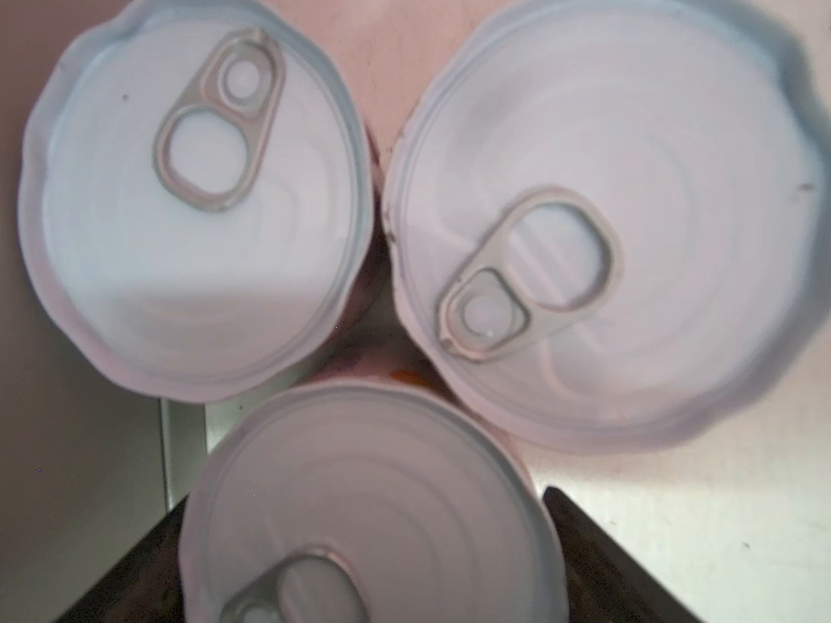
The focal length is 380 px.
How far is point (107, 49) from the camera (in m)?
0.08
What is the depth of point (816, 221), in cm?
6.2
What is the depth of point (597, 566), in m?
0.07
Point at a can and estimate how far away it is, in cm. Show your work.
Location: (351, 460)
Endpoints: (195, 485), (532, 485)
Size in the image = 532 - 195 = 337 px
True size ~ 5.8 cm
Depth = focal length * true size / size in the image = 380 * 5.8 / 337 = 6.5 cm
